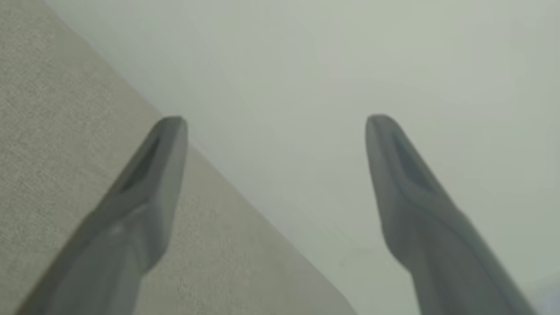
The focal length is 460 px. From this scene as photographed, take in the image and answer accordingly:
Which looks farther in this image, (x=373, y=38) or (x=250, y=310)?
(x=373, y=38)

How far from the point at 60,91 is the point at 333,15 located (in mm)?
390

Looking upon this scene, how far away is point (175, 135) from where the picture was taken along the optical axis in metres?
0.099

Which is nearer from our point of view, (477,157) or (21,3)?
(21,3)

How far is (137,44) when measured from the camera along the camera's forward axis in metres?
0.598

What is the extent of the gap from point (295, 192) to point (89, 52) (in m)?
0.479

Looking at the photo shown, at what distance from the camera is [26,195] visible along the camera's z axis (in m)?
0.268

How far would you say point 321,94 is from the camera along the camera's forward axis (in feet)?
2.280

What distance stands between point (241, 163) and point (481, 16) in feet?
1.439

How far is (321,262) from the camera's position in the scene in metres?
0.964

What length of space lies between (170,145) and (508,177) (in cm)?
90.5

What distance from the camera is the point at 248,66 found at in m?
0.645

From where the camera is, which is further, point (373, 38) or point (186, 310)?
point (373, 38)

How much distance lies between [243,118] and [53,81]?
1.241 feet

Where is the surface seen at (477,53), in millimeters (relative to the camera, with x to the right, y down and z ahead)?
(308, -162, 685)

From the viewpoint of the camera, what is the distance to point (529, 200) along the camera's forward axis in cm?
92.4

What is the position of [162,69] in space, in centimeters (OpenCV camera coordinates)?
(-16.5, -12.3, 63.0)

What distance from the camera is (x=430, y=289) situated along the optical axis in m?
0.073

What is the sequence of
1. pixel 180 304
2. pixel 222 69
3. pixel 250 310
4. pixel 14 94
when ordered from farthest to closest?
pixel 222 69 → pixel 250 310 → pixel 180 304 → pixel 14 94

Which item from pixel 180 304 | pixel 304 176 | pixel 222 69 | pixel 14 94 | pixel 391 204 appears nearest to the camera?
pixel 391 204

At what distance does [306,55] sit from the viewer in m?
0.647

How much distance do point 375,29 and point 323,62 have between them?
89 millimetres

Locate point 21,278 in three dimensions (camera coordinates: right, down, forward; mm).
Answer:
(-134, 62, 244)
